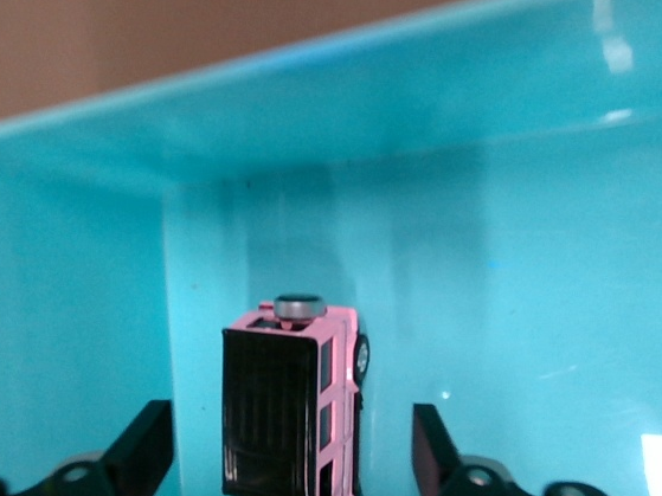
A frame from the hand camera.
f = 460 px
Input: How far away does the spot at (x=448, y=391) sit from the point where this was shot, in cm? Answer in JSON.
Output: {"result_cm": 20.4}
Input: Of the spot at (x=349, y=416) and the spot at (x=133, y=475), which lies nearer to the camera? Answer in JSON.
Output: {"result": "spot at (x=133, y=475)"}
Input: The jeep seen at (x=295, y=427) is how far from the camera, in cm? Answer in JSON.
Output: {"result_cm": 17.1}
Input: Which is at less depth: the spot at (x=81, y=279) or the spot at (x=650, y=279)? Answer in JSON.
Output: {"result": "spot at (x=650, y=279)"}
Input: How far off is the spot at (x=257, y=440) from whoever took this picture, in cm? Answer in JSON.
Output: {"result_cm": 17.6}
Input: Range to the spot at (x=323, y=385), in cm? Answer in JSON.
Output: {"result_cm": 17.6}
